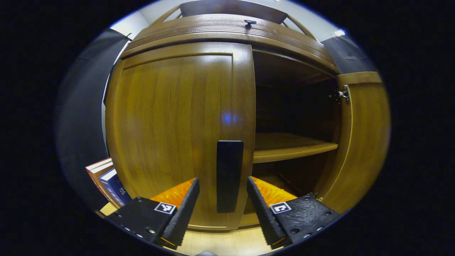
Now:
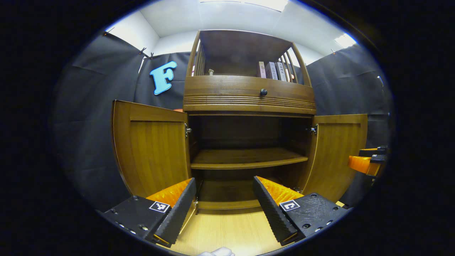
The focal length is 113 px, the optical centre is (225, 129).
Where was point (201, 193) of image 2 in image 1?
hidden
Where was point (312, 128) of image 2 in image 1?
[340, 93]
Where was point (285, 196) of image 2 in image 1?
on the gripper
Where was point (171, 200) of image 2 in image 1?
on the gripper
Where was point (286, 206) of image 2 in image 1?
on the gripper
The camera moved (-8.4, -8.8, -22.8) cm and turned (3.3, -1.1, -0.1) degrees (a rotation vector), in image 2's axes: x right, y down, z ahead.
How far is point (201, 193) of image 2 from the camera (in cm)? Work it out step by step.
In image 1: hidden, so can't triangulate
Estimated depth ~ 55.2 cm
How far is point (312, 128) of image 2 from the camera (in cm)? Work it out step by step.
In image 1: (340, 93)
Lens distortion: too large to triangulate
Estimated depth ~ 38.7 cm
